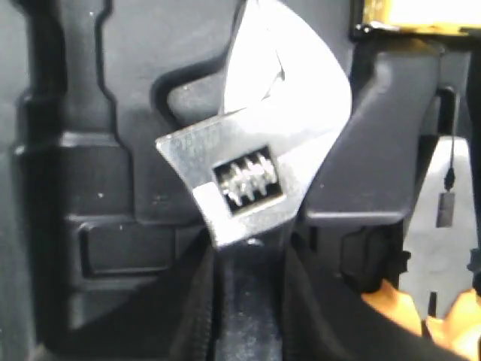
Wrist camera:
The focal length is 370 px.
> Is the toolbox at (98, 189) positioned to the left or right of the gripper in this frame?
left
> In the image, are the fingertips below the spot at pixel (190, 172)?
yes
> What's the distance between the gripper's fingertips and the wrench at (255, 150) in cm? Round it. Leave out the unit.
4
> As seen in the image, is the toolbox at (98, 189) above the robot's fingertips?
yes
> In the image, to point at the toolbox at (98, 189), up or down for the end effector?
up
